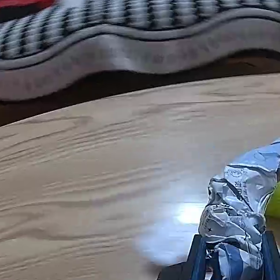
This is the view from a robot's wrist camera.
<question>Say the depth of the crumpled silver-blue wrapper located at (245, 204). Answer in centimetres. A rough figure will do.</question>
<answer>Approximately 12 centimetres</answer>
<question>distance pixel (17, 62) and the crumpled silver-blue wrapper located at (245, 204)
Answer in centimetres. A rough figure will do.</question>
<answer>Approximately 77 centimetres</answer>
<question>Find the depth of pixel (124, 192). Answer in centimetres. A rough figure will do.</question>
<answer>Approximately 29 centimetres</answer>
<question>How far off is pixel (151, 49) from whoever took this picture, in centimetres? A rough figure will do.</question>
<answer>Approximately 74 centimetres</answer>
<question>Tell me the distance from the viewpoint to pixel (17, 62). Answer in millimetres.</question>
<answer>Approximately 731 millimetres</answer>
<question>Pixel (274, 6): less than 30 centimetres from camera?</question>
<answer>Nope</answer>
